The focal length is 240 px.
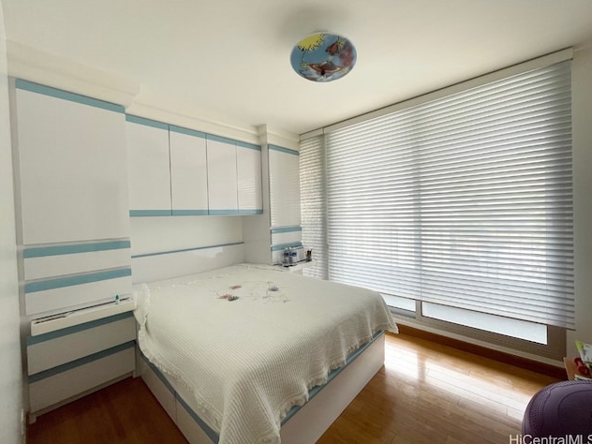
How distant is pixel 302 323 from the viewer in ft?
4.81

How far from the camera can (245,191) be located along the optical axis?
2.97 m

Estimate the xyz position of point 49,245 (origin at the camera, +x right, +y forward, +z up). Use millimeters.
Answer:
(-1646, 1589, -159)

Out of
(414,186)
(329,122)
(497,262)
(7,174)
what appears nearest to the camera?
(7,174)

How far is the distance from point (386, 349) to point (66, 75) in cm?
342

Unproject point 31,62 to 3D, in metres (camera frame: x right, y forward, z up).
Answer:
(-1.68, 1.51, 1.01)

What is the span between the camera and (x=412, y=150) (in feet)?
8.03

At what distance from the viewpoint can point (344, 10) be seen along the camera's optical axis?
1.31 m

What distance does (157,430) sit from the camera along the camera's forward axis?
148 centimetres

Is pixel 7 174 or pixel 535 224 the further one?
pixel 535 224

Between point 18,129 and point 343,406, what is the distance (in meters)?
2.75

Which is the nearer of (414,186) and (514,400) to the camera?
(514,400)

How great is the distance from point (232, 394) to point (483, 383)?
1968mm

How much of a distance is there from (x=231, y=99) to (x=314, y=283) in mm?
1943

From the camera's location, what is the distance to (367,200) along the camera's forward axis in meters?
2.81

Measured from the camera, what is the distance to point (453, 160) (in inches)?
86.8

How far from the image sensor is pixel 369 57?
172 centimetres

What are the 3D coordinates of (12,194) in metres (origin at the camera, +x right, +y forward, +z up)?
(-1.46, 1.22, 0.14)

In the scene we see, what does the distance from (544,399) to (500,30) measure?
2.05 meters

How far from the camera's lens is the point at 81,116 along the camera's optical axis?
1.72m

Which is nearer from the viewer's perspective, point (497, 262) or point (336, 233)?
point (497, 262)

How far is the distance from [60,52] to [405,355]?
3554 mm

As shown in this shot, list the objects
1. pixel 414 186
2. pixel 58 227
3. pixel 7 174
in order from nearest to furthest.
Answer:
pixel 7 174, pixel 58 227, pixel 414 186
